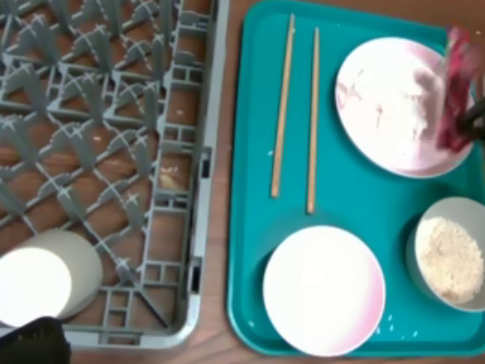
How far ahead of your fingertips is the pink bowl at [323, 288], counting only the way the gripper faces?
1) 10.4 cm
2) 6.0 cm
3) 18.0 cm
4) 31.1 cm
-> 4
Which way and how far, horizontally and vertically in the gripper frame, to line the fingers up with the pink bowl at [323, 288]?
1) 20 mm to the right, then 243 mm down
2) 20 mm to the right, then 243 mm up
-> 1
